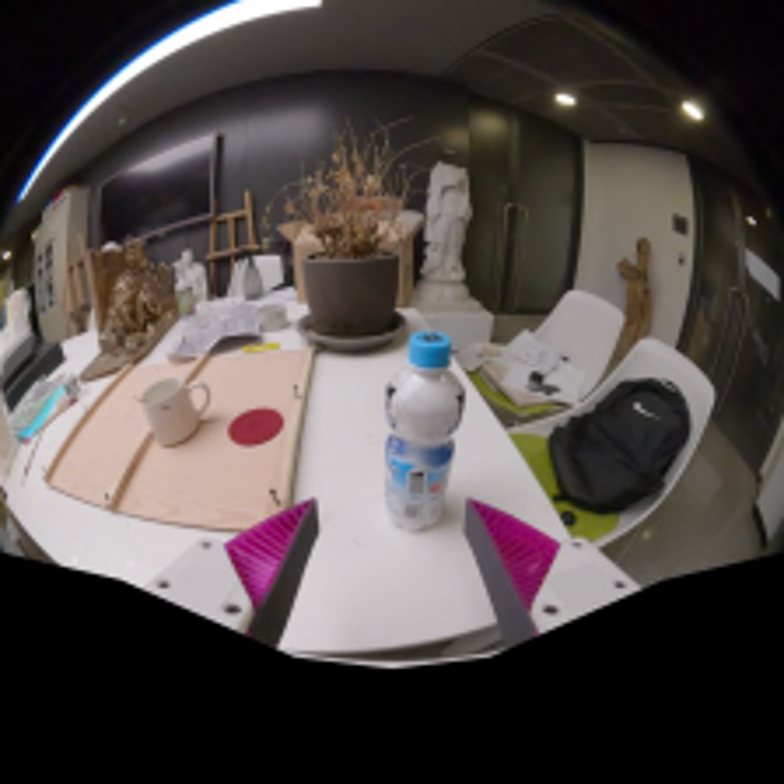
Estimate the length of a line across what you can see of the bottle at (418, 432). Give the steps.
Real size ≈ 4.7 cm
Endpoints: (393, 432), (453, 432)
Size in the image = 453 − 393 = 60 px
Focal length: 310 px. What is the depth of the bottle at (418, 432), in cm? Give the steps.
Distance from the camera = focal length × real size / size in the image = 310 × 4.7 / 60 = 24.3 cm
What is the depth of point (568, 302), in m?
1.179
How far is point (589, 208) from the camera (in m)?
2.758
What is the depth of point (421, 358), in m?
0.218
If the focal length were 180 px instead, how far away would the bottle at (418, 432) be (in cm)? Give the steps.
Distance from the camera = focal length × real size / size in the image = 180 × 4.7 / 60 = 14.1 cm
